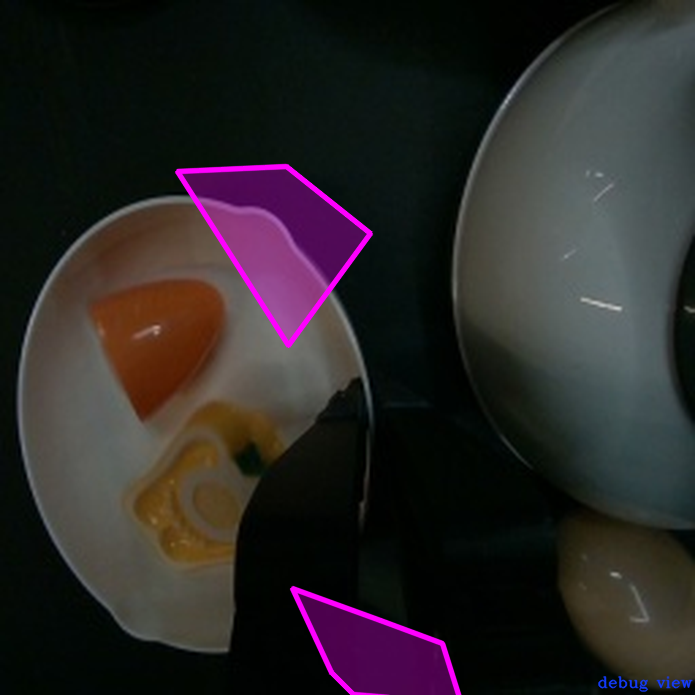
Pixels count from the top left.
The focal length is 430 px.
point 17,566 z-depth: 16 centimeters.
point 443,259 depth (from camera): 15 centimeters.
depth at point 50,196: 15 centimeters.
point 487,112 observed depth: 14 centimeters.
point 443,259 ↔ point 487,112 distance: 4 centimeters.
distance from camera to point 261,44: 14 centimeters.
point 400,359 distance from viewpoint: 15 centimeters.
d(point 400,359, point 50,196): 13 centimeters.
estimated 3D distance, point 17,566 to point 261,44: 17 centimeters.
